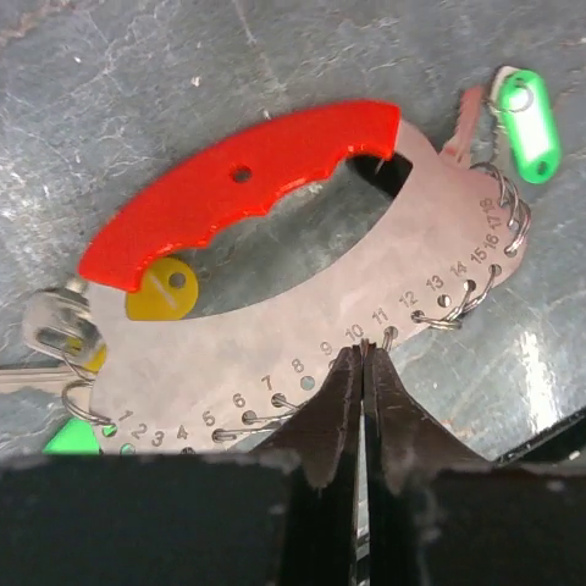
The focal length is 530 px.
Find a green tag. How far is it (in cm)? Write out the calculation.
Location: (523, 100)
Edge pixels: (515, 70), (543, 180)
Span in the image = √((543 − 515)² + (180 − 70)²) = 114 px
Real span ≈ 4.9 cm
Depth = focal length × real span / span in the image = 530 × 4.9 / 114 = 22.8 cm
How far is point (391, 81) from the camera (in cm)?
19.5
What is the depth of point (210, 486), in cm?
3.3
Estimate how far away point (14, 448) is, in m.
0.185
